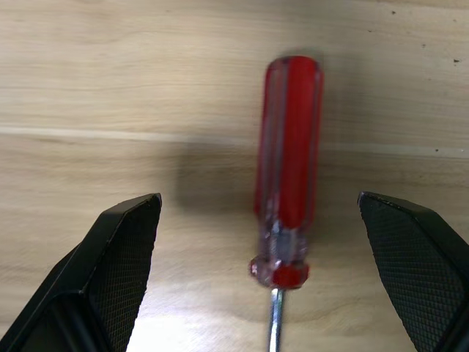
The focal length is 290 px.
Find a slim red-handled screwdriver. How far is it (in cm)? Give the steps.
Position in the image: (287, 169)
Edges: (254, 201), (314, 206)
Apparent size = sqrt((314 - 254)**2 + (206 - 201)**2) = 60 px
True size ~ 2.2 cm
Depth = focal length * true size / apparent size = 290 * 2.2 / 60 = 10.6 cm
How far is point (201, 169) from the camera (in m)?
0.12
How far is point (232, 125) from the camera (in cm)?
11.7
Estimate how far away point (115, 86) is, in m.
0.12
